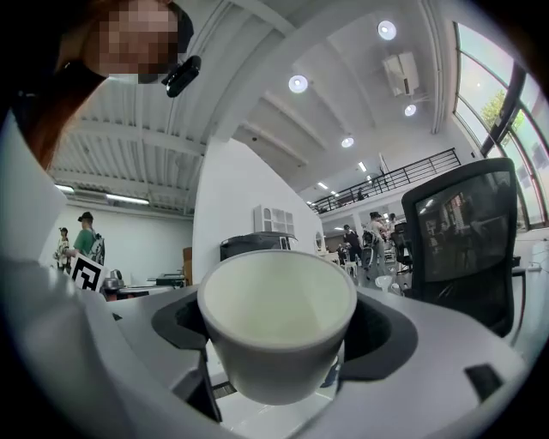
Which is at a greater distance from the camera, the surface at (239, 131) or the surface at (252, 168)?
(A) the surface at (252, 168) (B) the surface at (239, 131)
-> B
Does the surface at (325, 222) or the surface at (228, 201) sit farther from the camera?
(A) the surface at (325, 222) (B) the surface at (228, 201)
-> A
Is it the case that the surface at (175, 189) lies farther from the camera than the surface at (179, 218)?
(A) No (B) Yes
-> A
